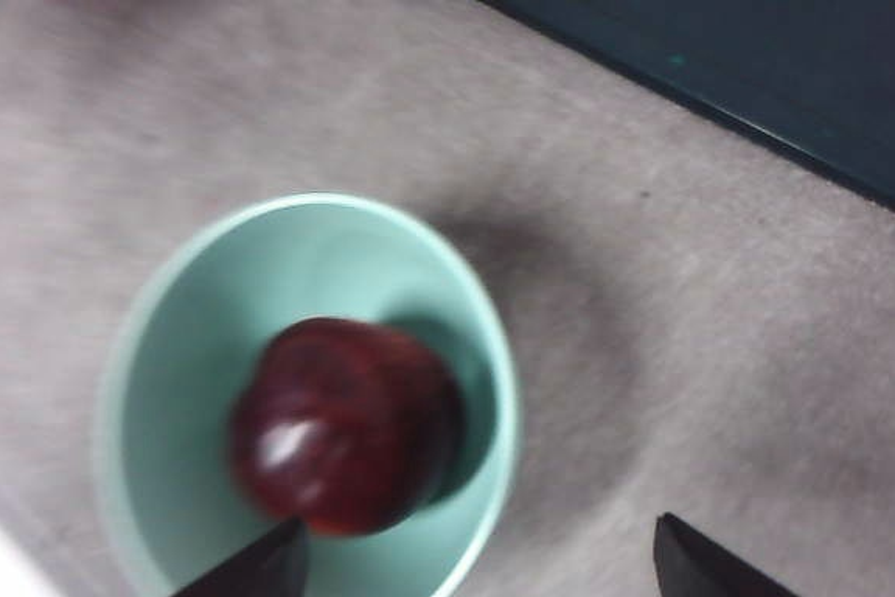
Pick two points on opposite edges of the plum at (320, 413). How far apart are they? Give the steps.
Physical size ≈ 5.7 cm
Edge pixels: (252, 377), (437, 477)
Size in pixels = √((437 - 252)² + (477 - 377)²) = 210 px
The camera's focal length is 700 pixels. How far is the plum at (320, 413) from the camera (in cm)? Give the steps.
Depth = focal length · physical size / size in pixels = 700 · 5.7 / 210 = 19.0 cm
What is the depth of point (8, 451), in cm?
28.3
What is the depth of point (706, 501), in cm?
19.9
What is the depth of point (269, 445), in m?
0.176
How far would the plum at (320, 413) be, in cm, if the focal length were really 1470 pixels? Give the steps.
Depth = focal length · physical size / size in pixels = 1470 · 5.7 / 210 = 39.9 cm
